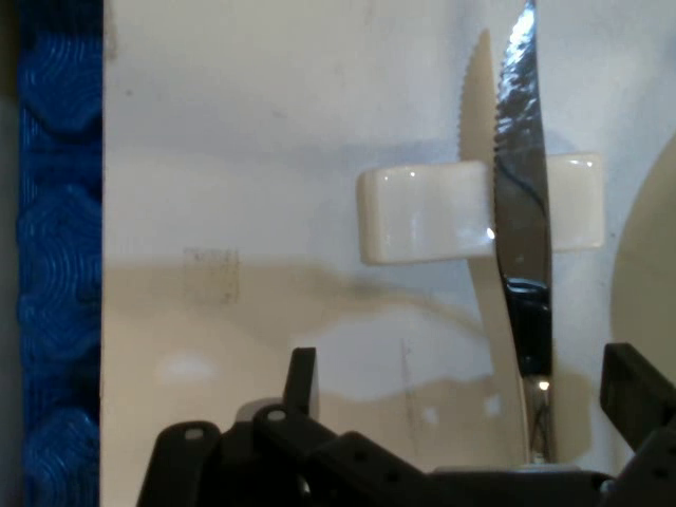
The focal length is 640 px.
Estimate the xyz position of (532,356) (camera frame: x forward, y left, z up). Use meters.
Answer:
(0.215, -0.065, -0.035)

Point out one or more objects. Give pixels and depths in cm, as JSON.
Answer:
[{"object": "table knife", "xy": [522, 243], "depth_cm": 20.6}]

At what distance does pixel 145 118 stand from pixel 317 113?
59 millimetres

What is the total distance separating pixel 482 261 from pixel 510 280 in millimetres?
16

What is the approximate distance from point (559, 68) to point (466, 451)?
13.7cm

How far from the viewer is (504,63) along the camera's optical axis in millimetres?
216

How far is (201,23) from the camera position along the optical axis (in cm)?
21.8

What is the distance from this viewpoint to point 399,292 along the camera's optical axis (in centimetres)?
22.4

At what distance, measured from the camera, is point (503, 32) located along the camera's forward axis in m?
0.219

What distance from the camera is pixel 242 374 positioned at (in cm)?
22.5

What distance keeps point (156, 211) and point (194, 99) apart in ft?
0.133

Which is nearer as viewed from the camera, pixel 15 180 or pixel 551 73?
pixel 551 73

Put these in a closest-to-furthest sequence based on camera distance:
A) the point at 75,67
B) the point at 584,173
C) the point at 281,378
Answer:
the point at 584,173, the point at 281,378, the point at 75,67

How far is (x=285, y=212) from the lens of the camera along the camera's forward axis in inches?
8.74

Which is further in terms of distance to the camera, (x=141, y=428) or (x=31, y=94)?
(x=31, y=94)

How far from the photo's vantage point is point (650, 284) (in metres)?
0.224

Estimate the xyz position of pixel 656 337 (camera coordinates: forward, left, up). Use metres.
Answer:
(0.225, -0.111, -0.030)

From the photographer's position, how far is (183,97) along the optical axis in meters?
0.220
